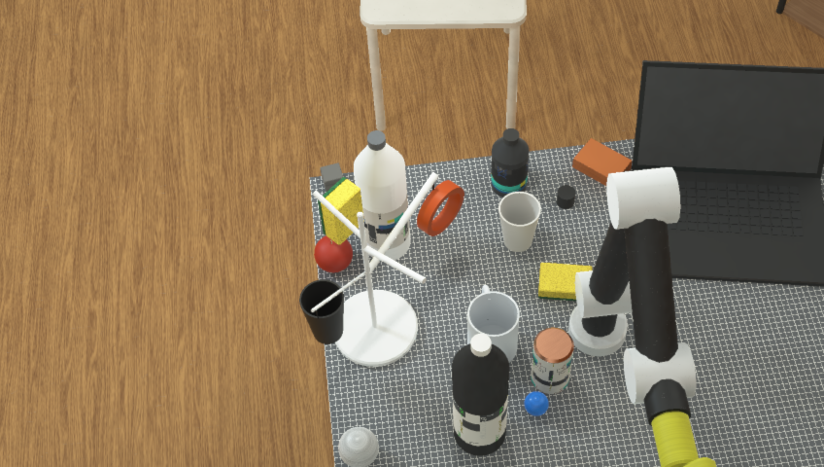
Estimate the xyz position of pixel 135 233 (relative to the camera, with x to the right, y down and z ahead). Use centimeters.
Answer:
(-77.4, 0.1, 341.0)

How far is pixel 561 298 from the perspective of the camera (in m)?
2.17

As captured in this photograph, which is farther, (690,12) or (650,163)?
(690,12)

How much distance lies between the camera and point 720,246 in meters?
2.21

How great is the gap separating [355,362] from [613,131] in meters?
1.66

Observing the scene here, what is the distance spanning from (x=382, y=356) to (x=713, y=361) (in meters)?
0.57

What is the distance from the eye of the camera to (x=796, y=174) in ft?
7.52

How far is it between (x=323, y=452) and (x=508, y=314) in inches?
42.45

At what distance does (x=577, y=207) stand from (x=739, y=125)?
33.4 centimetres

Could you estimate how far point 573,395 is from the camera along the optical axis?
2.08 meters

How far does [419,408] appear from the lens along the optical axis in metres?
2.07

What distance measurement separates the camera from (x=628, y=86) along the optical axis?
3.63m

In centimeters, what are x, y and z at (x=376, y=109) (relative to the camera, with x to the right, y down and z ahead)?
(-10.2, -35.6, 349.9)

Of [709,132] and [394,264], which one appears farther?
[709,132]

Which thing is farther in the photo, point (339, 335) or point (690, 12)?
point (690, 12)

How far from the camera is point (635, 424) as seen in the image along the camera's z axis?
2.04 metres

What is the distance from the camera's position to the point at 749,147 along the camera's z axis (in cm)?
227.4
